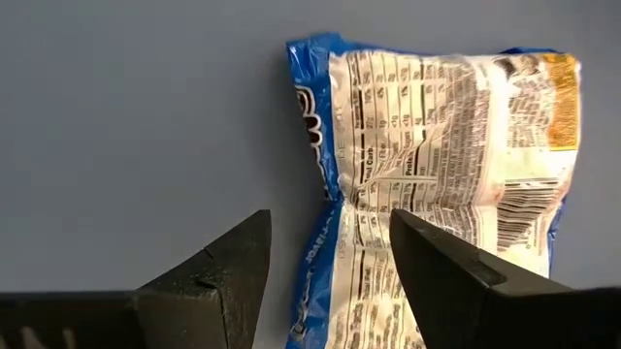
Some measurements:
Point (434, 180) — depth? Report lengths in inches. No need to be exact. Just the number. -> 5
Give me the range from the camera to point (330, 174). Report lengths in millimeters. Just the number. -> 115
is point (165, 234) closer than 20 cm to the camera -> Yes.
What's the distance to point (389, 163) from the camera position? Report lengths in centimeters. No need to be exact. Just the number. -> 11
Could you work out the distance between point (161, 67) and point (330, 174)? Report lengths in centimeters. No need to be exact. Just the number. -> 8
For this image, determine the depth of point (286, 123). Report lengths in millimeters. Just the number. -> 130
